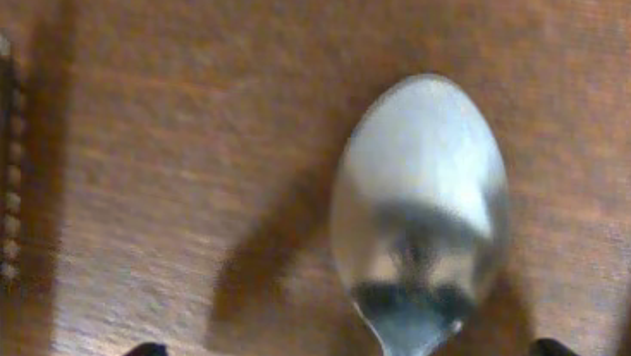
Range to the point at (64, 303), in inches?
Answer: 5in
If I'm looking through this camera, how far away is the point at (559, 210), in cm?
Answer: 9cm
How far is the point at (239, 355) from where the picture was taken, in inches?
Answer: 4in
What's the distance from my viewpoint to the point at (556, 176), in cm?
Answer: 9cm
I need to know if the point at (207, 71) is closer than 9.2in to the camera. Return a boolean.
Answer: true
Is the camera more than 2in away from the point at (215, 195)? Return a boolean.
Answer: true
